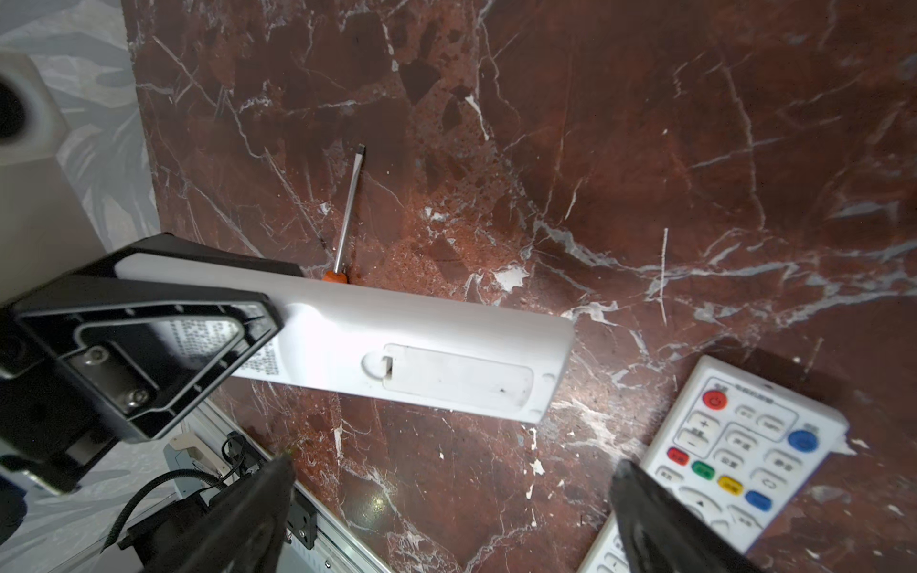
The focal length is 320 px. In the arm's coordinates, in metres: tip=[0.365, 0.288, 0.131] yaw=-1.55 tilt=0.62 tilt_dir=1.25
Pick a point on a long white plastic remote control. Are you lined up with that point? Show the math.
Long white plastic remote control: at (743, 440)
Spot straight below the gripper: (503, 398)
Error right in the image ≈ 0.087 m
Error up in the image ≈ -0.023 m
Image right, in the arm's axes = (cos(yaw), sin(yaw)) = (cos(-1.55), sin(-1.55)) = (0.021, -1.000)
Image up, in the arm's axes = (-sin(yaw), cos(yaw)) = (1.000, 0.021)
Move = error right · image right + error up · image up = 0.087 · (0.021, -1.000) + (-0.023) · (1.000, 0.021) = (-0.021, -0.087) m
Goal = tip + move = (0.365, 0.288) + (-0.021, -0.087) = (0.344, 0.201) m
Distance to move = √((-0.021)² + (-0.087)²) = 0.089 m
Lined up (within 0.02 m)? 0.089 ≥ 0.02, so no
